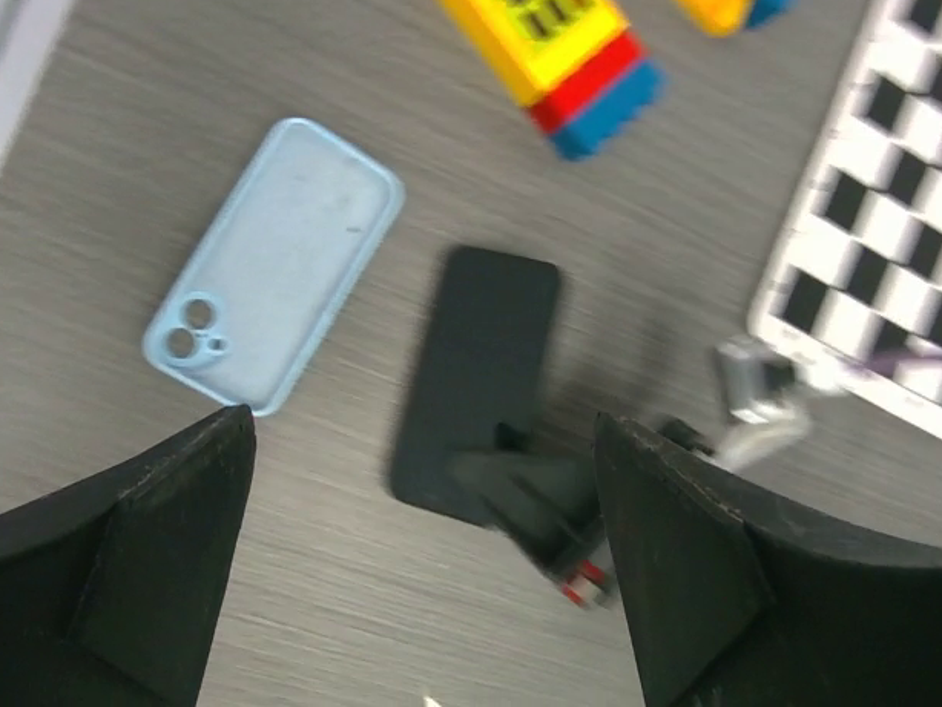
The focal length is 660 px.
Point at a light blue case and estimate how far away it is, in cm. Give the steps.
Location: (240, 324)
Edges: (200, 390), (350, 145)
Size in the image = √((350 - 200)² + (390 - 145)²) = 287 px
Actual size ≈ 15.5 cm
Distance = focal length × actual size / size in the image = 660 × 15.5 / 287 = 35.6 cm
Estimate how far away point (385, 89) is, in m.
0.37
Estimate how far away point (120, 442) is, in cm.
34.6
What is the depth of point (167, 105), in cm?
34.8
